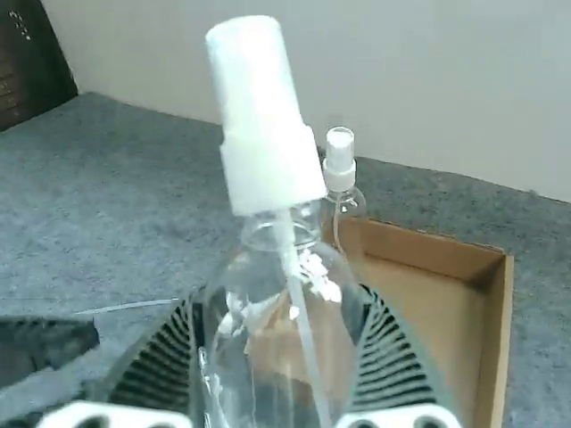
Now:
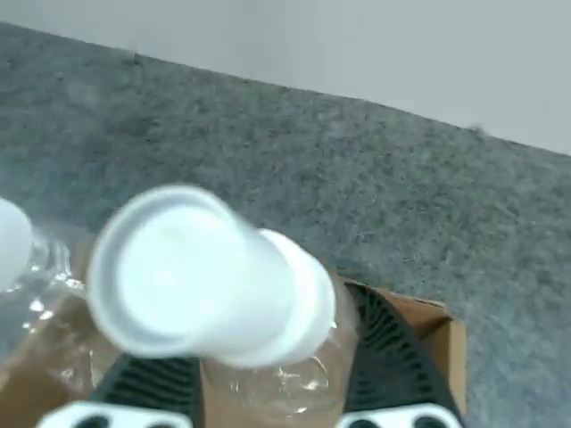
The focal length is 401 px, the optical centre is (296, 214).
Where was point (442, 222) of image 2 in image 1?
[507, 235]
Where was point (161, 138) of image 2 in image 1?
hidden
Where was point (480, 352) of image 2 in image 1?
[530, 295]
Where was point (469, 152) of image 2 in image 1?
[526, 203]
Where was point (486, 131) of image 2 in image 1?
[537, 193]
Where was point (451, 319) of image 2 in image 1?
[506, 255]
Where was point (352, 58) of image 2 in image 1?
[451, 149]
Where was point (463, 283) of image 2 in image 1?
[520, 264]
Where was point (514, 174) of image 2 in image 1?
[556, 215]
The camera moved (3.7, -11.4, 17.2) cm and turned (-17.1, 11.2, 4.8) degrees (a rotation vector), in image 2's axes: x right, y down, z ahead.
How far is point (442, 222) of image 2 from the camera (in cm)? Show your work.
Match in image 1: (507, 235)
Lens distortion: small
With the camera's turn undone = (507, 235) rotated by (17.1, -11.2, -4.8) degrees = (416, 102)
Parallax in y = 102 - 222 = -120 px
Pixels from centre = 102 - 214 = -112 px
Depth = (focal length * move down - pixels from centre * move ahead) / parallax = (401 * (-11.4) - (-112) * 17.2) / (-120) = (-4571.4 - (-1926.4)) / (-120) = -2645 / (-120) = 22.0 cm
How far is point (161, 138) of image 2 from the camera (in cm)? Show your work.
Match in image 1: hidden, so can't triangulate
Depth by eye ≈ 24.5 cm
